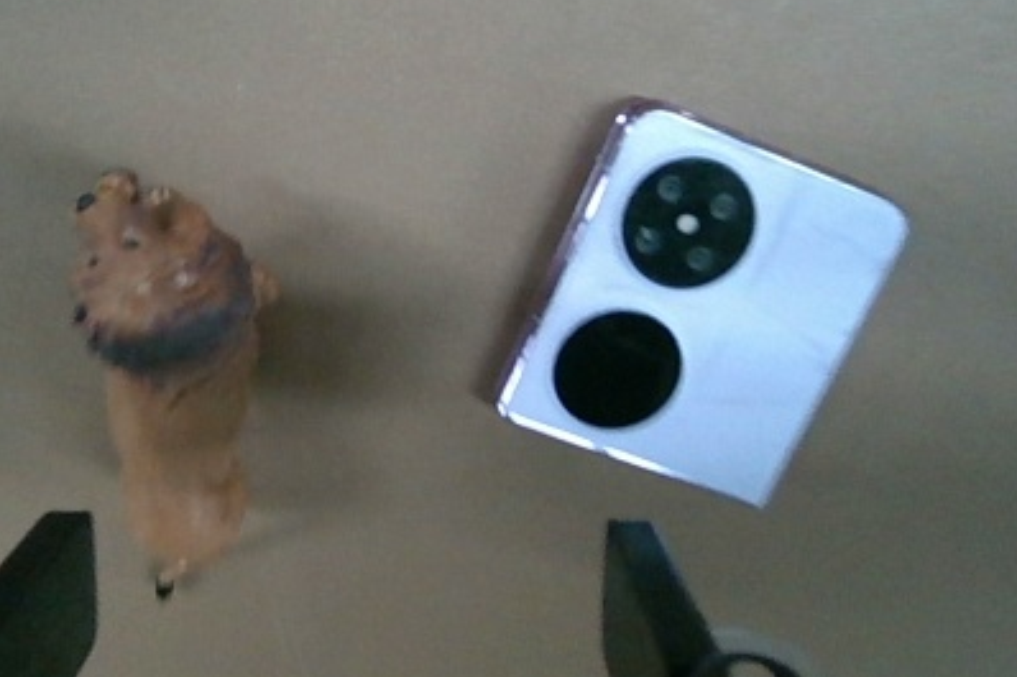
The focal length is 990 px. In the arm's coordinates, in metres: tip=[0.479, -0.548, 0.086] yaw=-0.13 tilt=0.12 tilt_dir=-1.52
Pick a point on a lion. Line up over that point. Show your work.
Lion: pixel (167, 287)
Where the gripper would land: (363, 391)
Error right in the picture ~ -0.031 m
Error up in the picture ~ 0.046 m
Picture right, in the arm's axes = (cos(yaw), sin(yaw)) = (cos(-0.13), sin(-0.13)) = (0.992, -0.130)
Picture up, in the arm's axes = (-sin(yaw), cos(yaw)) = (0.130, 0.992)
Move = error right * picture right + error up * picture up = -0.031 * (0.992, -0.130) + 0.046 * (0.130, 0.992) = (-0.025, 0.050) m
New position = tip + move = (0.479, -0.548) + (-0.025, 0.050) = (0.454, -0.498) m
Distance to move = sqrt((-0.025)**2 + 0.050**2) = 0.056 m
Lined up already (within 0.02 m)? 0.056 >= 0.02, so no
